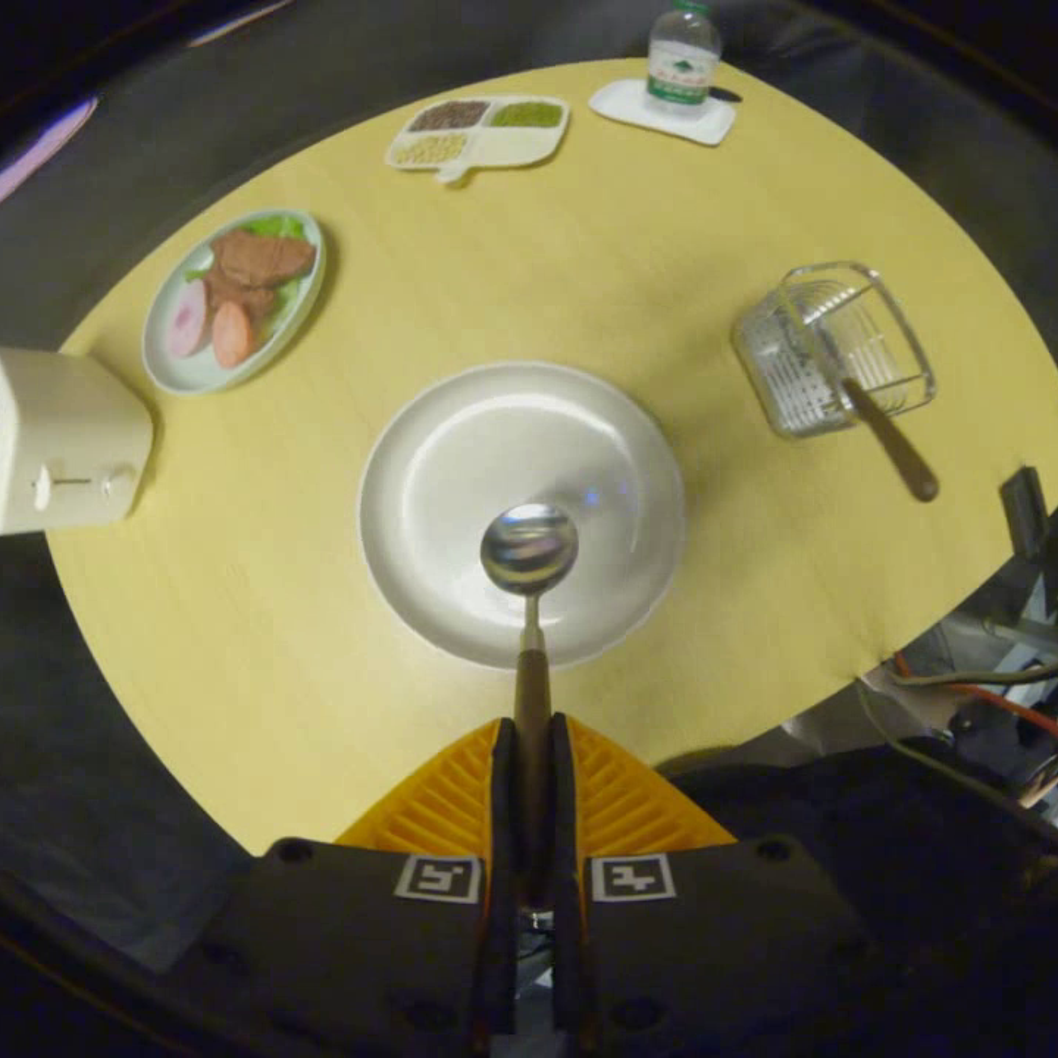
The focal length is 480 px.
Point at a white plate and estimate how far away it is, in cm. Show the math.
Location: (459, 441)
Edge pixels: (359, 515), (686, 515)
Span in the image = 686 - 359 = 327 px
Actual span ≈ 21.0 cm
Depth = focal length × actual span / span in the image = 480 × 21.0 / 327 = 30.8 cm
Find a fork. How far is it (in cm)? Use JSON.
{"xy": [892, 440], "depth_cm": 17.6}
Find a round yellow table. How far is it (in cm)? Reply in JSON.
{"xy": [650, 250], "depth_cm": 29.7}
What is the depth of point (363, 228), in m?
0.313
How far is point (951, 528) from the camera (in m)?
0.277
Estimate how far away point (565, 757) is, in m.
0.111
